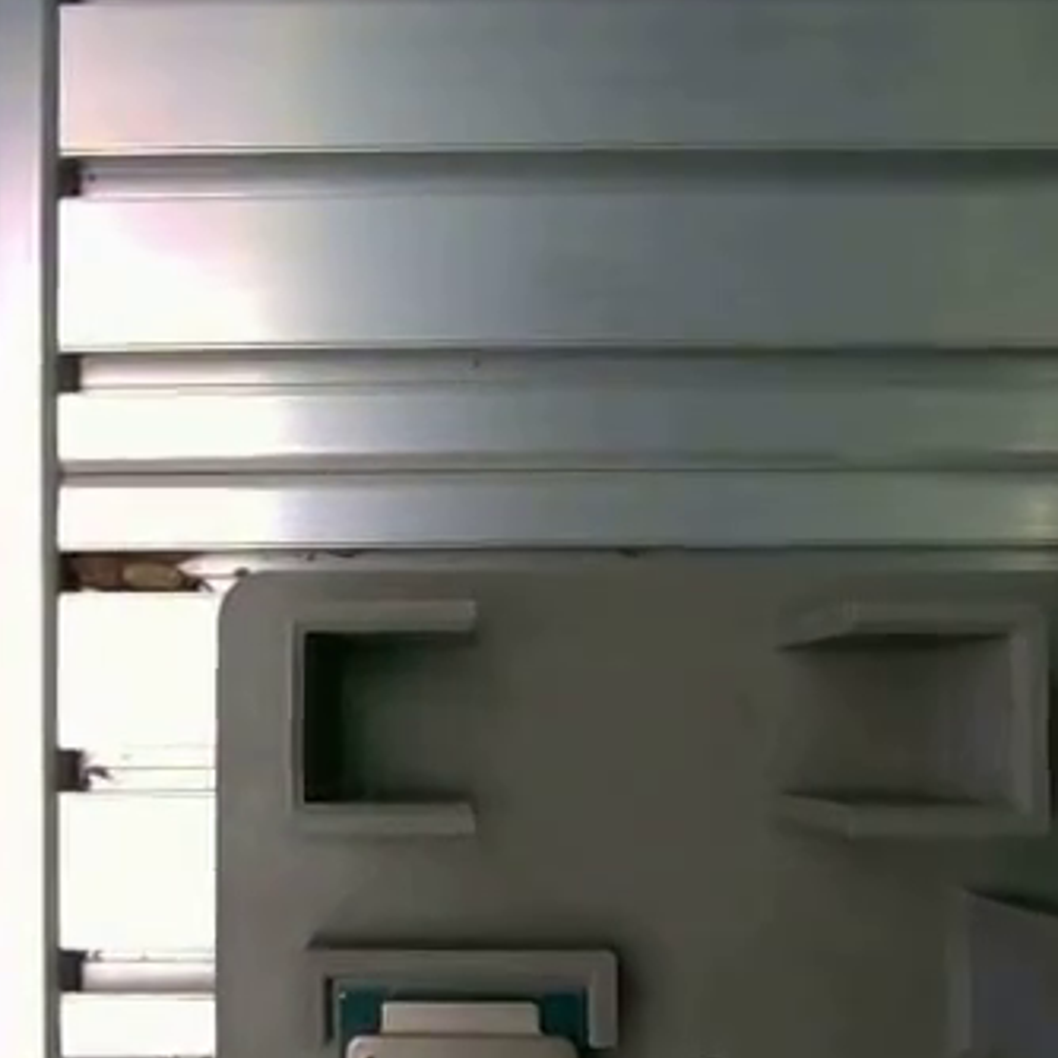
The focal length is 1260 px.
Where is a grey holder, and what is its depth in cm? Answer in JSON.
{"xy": [920, 698], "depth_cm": 24.0}
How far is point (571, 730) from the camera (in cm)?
24.3
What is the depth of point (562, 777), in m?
0.24
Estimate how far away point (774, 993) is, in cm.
24.1
